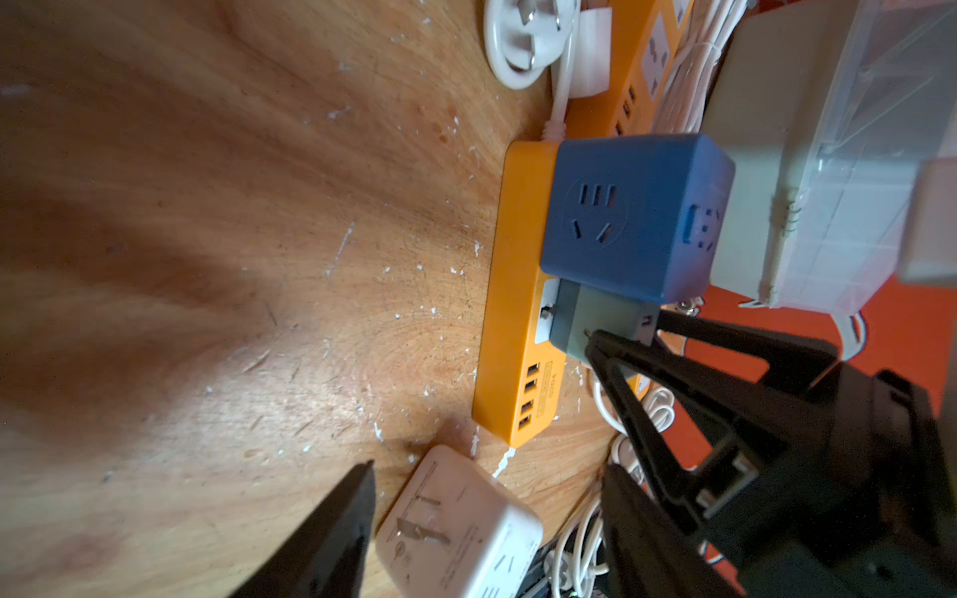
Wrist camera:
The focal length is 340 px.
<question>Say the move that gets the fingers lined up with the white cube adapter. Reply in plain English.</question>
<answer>1.3 centimetres to the left and 7.3 centimetres down should do it.</answer>
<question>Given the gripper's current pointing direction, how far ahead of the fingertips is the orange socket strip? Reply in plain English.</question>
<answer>Around 9.5 centimetres forward.</answer>
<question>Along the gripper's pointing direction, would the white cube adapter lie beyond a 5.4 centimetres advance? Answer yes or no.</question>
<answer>no</answer>
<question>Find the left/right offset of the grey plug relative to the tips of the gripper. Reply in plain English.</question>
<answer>Just about 5.7 centimetres to the right.</answer>
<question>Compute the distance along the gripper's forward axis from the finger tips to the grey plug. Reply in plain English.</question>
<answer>Approximately 8.3 centimetres.</answer>
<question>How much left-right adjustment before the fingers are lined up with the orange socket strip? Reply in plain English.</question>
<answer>I'd say 1.6 centimetres to the right.</answer>
